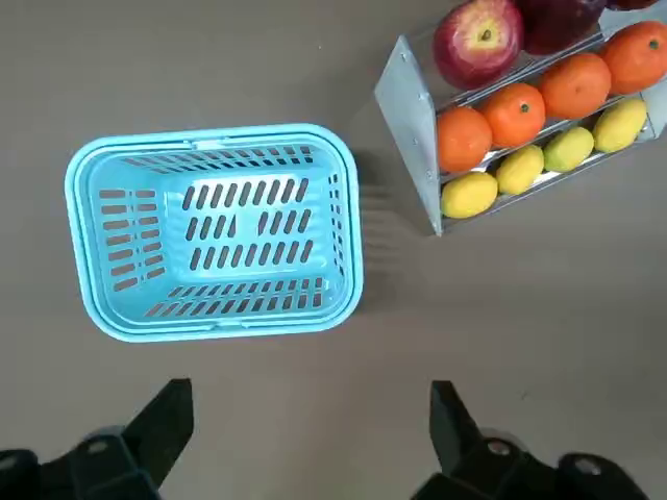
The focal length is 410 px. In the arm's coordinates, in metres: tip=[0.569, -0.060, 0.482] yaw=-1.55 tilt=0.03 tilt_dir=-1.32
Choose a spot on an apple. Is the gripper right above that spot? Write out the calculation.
Apple: pixel (477, 39)
Spot straight below the gripper: (327, 251)
Gap right in the picture ≈ 0.135 m
Gap up in the picture ≈ 0.214 m
Picture right, in the arm's axes = (cos(yaw), sin(yaw)) = (cos(-1.55), sin(-1.55)) = (0.021, -1.000)
Picture up, in the arm's axes = (-sin(yaw), cos(yaw)) = (1.000, 0.021)
Move = gap right * picture right + gap up * picture up = 0.135 * (0.021, -1.000) + 0.214 * (1.000, 0.021) = (0.217, -0.131) m
New position = tip + move = (0.569, -0.060) + (0.217, -0.131) = (0.786, -0.191) m
Length of the move = sqrt(0.217^2 + (-0.131)^2) = 0.253 m
Lined up (within 0.02 m)? 0.253 >= 0.02, so no
